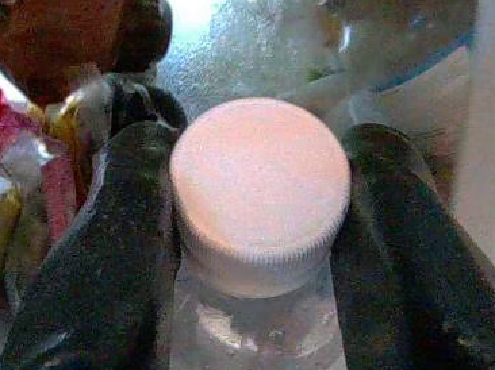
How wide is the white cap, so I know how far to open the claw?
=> Approx. 0.026m.
